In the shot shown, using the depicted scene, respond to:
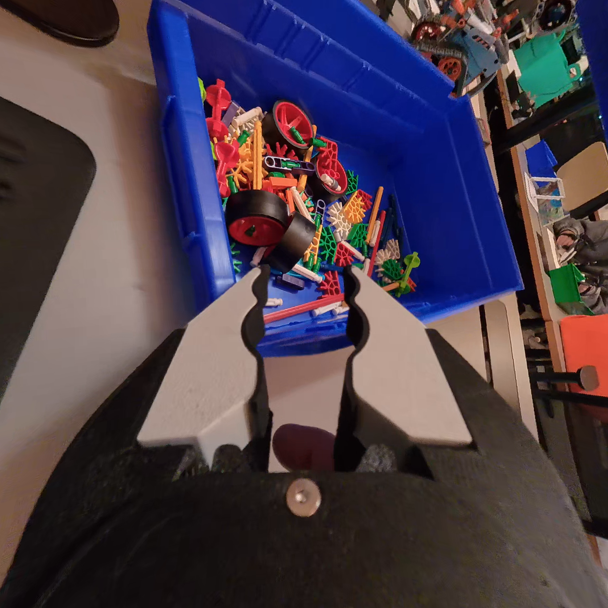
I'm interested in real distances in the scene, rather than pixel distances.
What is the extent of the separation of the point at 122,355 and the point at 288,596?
0.506 ft

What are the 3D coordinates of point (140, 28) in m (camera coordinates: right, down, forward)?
(-0.114, -0.194, 0.201)

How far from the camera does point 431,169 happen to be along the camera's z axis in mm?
321

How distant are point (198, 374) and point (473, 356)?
0.434 m

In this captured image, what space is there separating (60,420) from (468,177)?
1.218 ft

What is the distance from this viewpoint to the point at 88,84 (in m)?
0.174

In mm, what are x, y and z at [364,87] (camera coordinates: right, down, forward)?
(53, -189, 248)

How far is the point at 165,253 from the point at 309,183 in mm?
135

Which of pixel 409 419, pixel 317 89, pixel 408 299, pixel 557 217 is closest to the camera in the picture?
pixel 409 419

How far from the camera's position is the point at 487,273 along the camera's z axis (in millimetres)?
286

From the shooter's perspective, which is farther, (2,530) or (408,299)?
(408,299)

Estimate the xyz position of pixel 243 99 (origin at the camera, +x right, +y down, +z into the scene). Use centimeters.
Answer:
(-4.7, -16.2, 22.6)

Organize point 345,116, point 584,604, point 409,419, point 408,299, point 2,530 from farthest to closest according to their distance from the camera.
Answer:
point 408,299 > point 345,116 > point 2,530 > point 409,419 > point 584,604

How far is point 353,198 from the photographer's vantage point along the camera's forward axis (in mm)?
291

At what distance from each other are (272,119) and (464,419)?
23.2 cm

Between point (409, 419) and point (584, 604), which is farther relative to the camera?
point (409, 419)

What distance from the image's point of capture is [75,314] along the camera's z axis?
15.1 centimetres

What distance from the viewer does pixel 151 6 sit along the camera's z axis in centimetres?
15.7

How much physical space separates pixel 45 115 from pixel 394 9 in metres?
0.611

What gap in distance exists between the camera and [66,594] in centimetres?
4.1

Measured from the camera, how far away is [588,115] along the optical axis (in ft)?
7.826

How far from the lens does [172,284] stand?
0.601 ft

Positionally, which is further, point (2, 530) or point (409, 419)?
point (2, 530)
